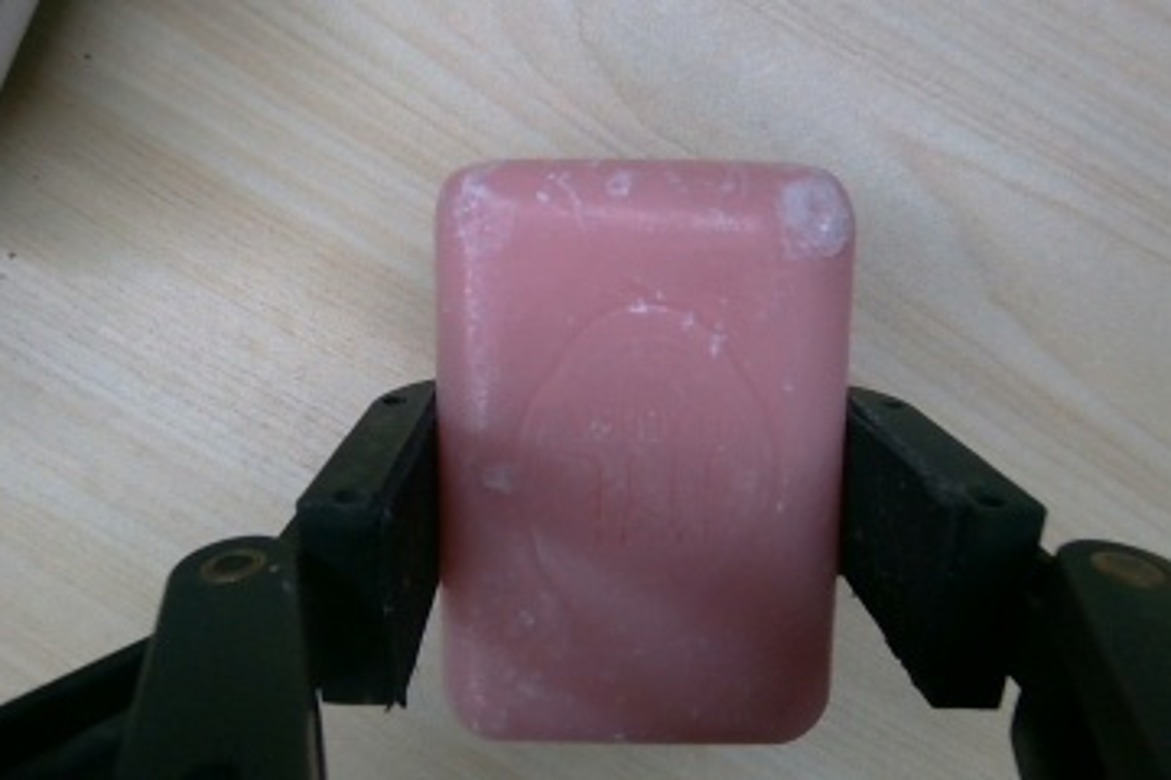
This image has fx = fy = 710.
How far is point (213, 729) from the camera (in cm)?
4.9
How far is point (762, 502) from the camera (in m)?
0.08
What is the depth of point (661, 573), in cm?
8.5
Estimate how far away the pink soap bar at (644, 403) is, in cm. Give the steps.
Real size ≈ 7.0 cm
Opposite edges: (644, 164), (644, 739)
Apparent size = 739 − 164 = 575 px
Distance from the camera = focal length × real size / apparent size = 710 × 7.0 / 575 = 8.6 cm
